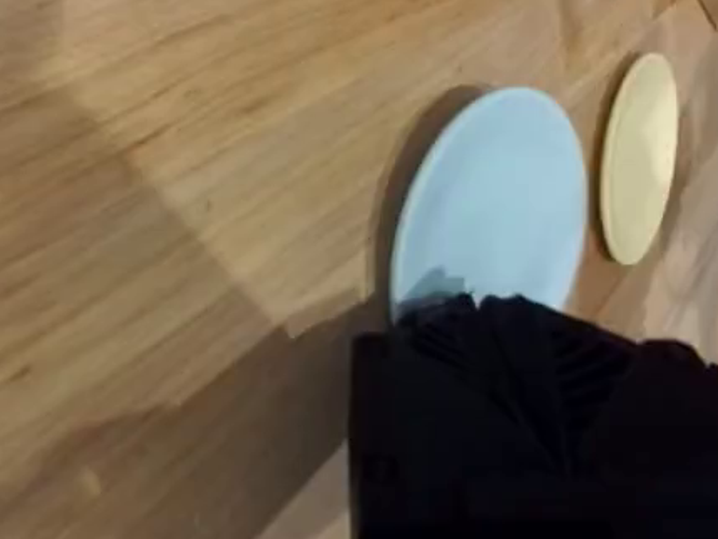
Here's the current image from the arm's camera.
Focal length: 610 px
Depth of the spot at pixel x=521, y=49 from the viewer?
Approx. 23.5 centimeters.

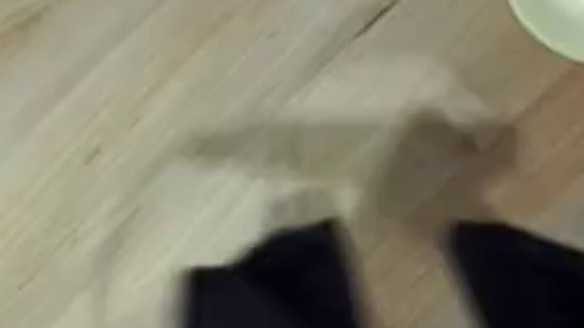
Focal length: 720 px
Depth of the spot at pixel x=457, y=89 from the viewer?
Approx. 39.6 centimeters.

